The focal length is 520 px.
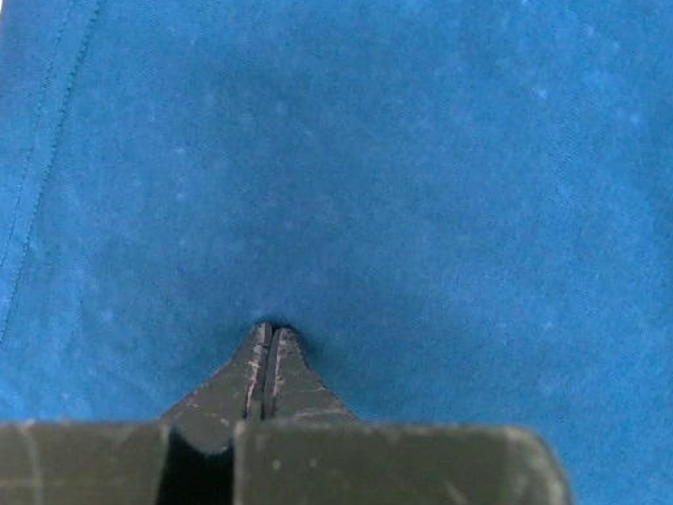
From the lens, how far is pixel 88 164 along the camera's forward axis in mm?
139

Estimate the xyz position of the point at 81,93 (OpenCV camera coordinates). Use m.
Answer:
(-0.068, -0.043, 0.134)

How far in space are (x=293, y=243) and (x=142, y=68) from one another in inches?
2.33

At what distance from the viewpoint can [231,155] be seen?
0.436 ft

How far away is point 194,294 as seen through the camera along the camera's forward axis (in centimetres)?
14.2

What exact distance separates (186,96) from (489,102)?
0.074 metres

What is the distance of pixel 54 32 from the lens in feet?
0.430

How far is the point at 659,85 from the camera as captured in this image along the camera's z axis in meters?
0.121

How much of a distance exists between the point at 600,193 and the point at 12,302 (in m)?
0.168

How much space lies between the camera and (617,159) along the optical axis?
4.95 inches

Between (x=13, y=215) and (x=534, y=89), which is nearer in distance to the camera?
(x=534, y=89)

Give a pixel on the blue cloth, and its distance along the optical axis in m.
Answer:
[409, 159], 0.129 m

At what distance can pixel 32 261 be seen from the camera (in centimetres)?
14.8

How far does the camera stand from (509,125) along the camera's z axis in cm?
12.6

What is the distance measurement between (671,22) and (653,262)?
0.172ft

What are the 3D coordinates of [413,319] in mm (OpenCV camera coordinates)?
(20, 18, 136)
